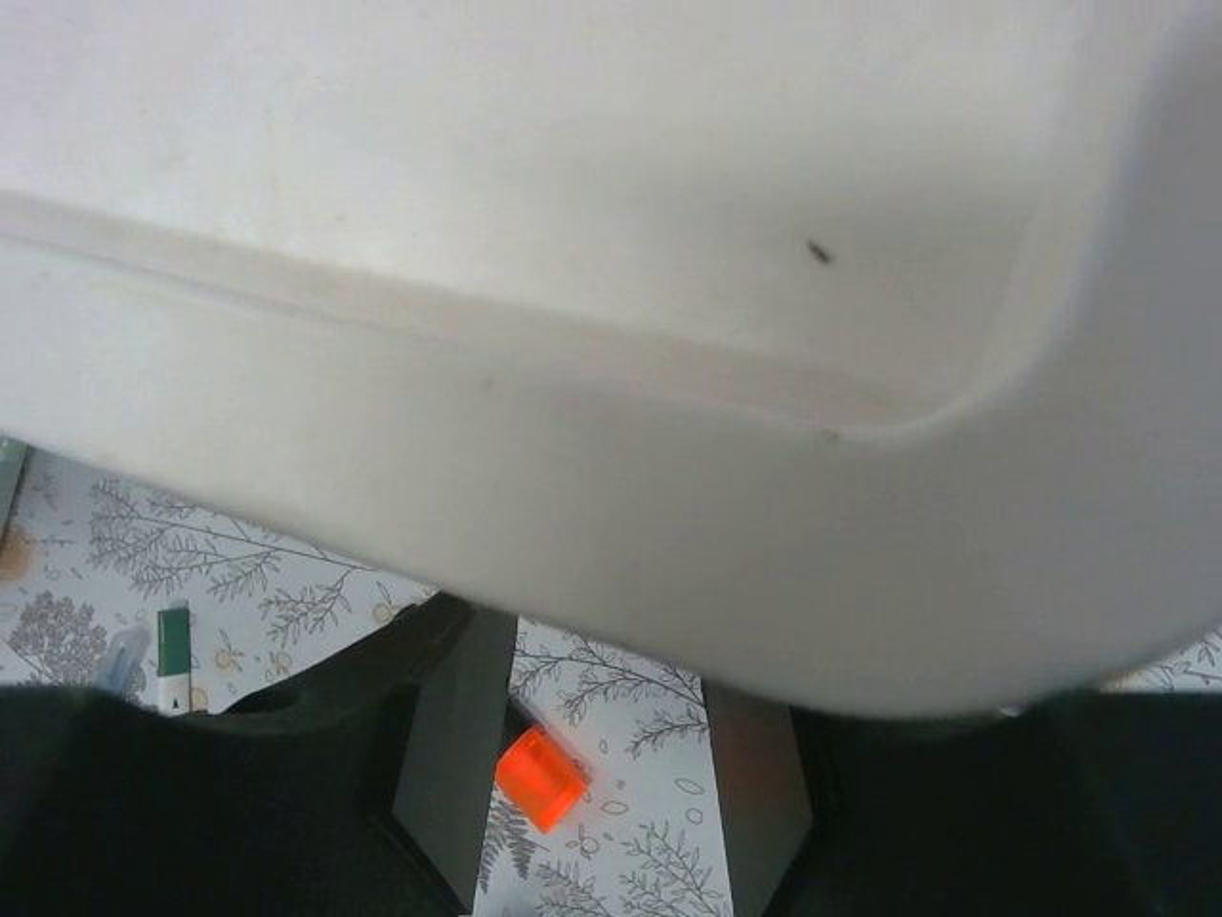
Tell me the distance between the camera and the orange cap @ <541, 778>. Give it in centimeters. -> Around 28.8 centimetres.
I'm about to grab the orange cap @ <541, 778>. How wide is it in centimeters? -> About 3.1 centimetres, judging by the image.
